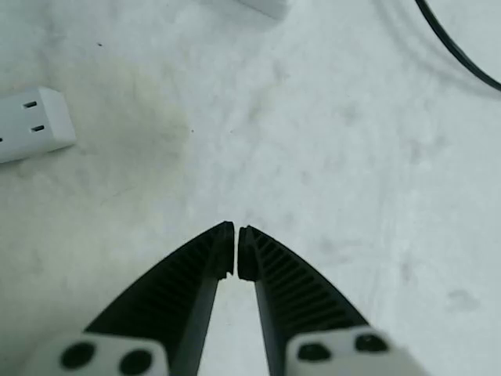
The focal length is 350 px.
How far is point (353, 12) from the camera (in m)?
0.20
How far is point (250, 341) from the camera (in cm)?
20.7
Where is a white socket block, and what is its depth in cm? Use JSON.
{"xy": [35, 121], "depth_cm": 17.2}
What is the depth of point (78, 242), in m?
0.20
